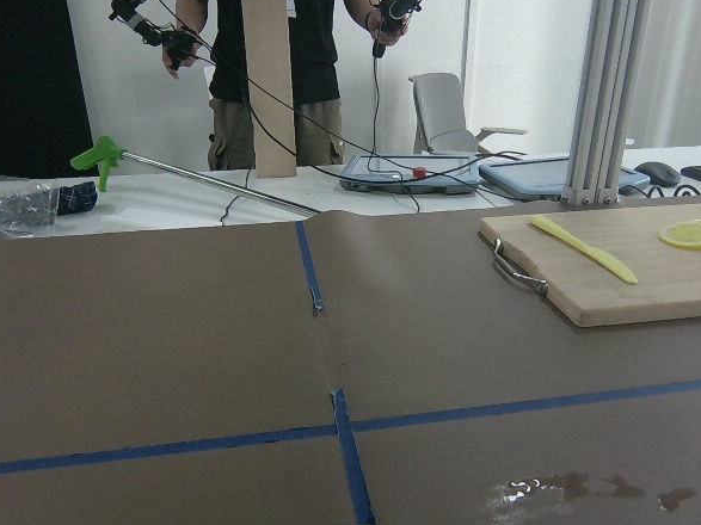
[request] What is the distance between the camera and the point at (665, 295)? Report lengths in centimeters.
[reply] Its depth is about 48.2 cm.
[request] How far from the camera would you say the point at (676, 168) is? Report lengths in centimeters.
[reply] Somewhere near 131.6 cm.
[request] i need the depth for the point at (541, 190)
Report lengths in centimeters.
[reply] 108.5 cm.
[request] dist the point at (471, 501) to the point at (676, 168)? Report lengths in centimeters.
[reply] About 128.5 cm apart.
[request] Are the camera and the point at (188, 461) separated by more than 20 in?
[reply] no
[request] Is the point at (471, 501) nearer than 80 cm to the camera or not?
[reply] yes
